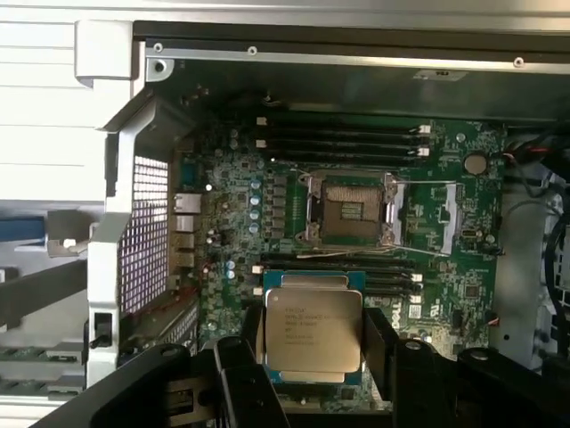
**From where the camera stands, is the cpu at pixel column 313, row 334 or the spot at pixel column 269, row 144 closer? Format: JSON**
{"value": "cpu at pixel column 313, row 334"}

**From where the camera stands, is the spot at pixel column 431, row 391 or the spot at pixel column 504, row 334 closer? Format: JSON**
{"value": "spot at pixel column 431, row 391"}

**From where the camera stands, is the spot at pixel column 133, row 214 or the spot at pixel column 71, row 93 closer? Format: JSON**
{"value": "spot at pixel column 133, row 214"}

